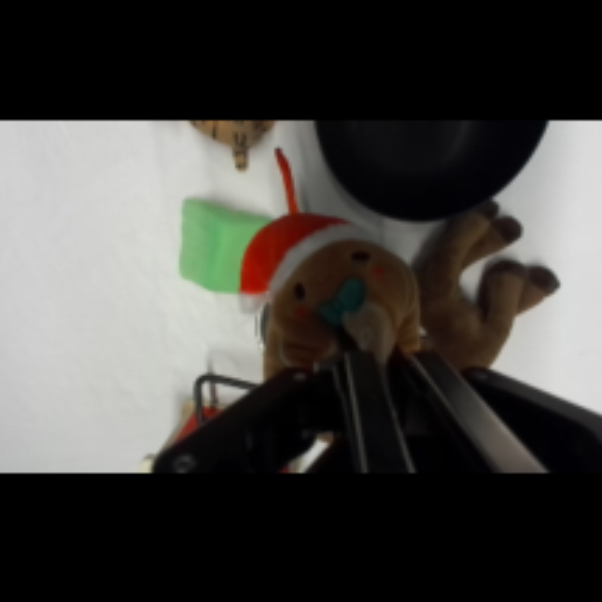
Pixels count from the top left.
In this photo, of the green block at pixel (219, 242) and the point at (18, 390), the one closer to the camera is the green block at pixel (219, 242).
Of the point at (124, 337) and the point at (544, 259), nearest the camera position is the point at (544, 259).
The camera depth at the point at (567, 141) is 0.308 meters.
